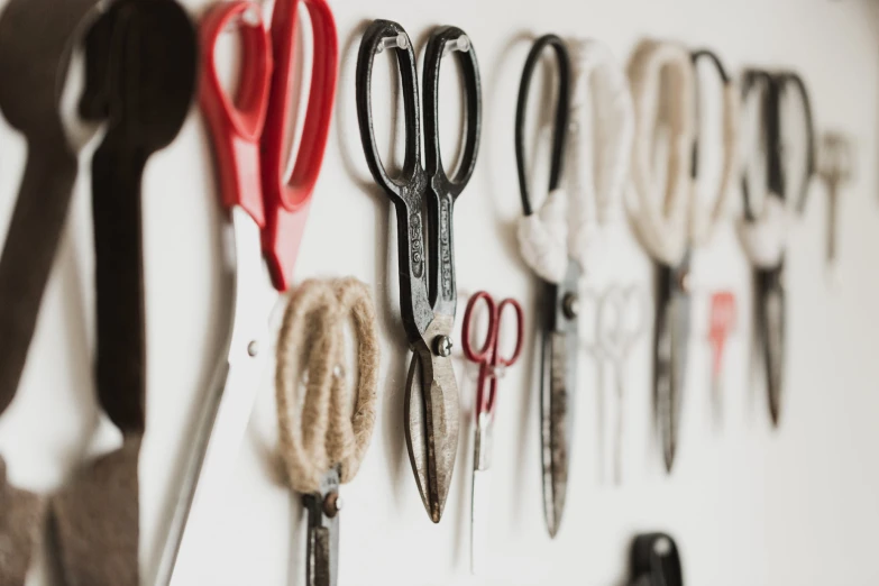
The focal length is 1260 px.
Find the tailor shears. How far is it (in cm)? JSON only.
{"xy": [552, 294], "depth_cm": 68.3}
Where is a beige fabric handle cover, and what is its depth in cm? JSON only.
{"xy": [324, 382], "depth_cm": 57.5}
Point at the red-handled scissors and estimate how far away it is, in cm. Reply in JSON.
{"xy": [486, 405], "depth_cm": 65.4}
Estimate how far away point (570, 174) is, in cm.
69.9
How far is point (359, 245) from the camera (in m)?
0.608
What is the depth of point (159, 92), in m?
0.529
